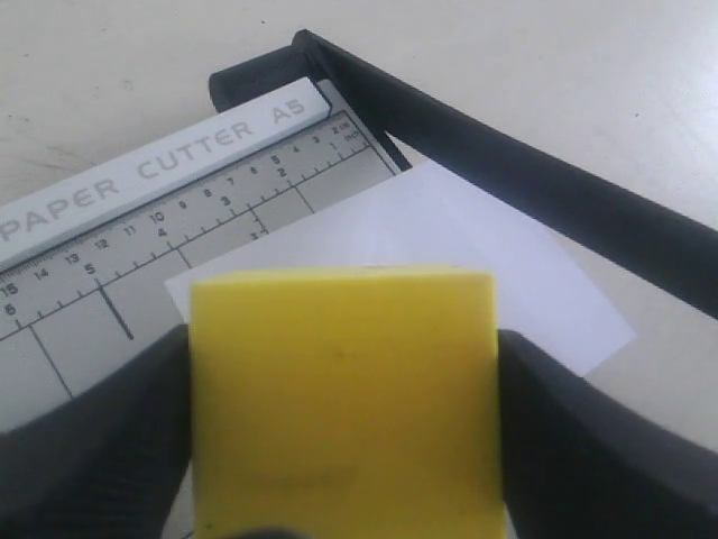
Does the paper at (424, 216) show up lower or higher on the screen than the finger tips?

The paper at (424, 216) is higher in the 2D image.

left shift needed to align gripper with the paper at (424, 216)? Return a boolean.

False

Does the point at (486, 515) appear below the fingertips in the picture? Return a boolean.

True.

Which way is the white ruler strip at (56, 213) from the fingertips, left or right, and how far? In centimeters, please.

Maybe 10.2 cm left.

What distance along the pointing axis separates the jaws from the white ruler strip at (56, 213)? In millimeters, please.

That'd be 76 mm.

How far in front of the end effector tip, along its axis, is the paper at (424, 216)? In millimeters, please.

114 mm ahead.

